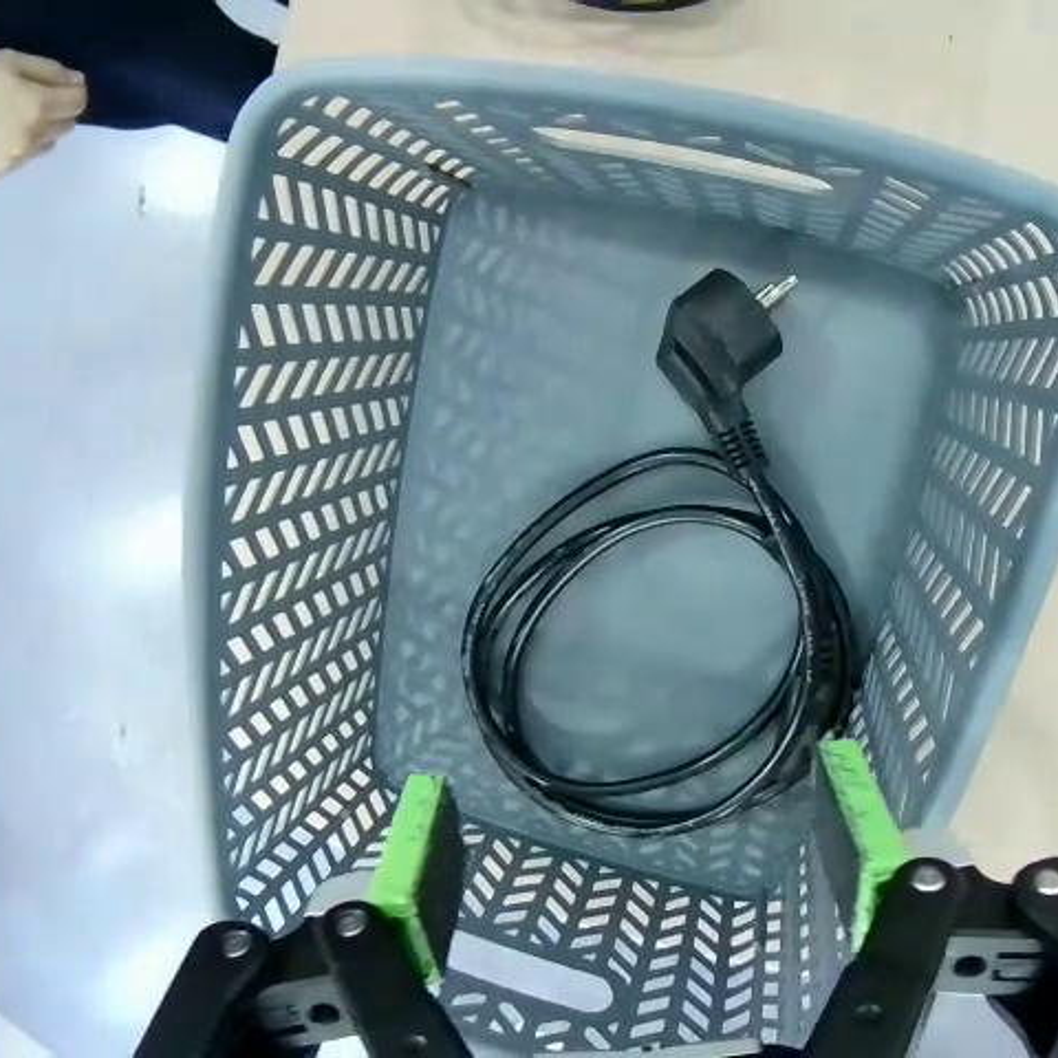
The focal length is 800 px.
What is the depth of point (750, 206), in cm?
23.8
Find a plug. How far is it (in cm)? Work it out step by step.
Pixel: (719, 342)
Endpoints: (664, 336), (768, 364)
Apparent size = sqrt((768 - 664)**2 + (364 - 336)**2) = 108 px
True size ~ 3.6 cm
Depth = focal length * true size / apparent size = 800 * 3.6 / 108 = 26.7 cm
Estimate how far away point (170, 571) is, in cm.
136.5
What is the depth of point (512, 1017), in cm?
25.9
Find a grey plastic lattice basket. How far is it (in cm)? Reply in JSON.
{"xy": [450, 265], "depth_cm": 29.3}
